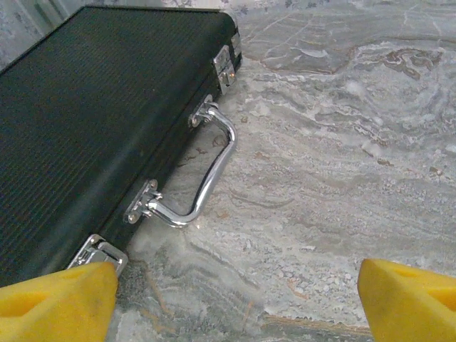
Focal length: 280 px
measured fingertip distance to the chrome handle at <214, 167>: 14.7cm
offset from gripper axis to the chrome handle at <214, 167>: left: 1.7cm, down: 2.6cm
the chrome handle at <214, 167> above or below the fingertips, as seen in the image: above
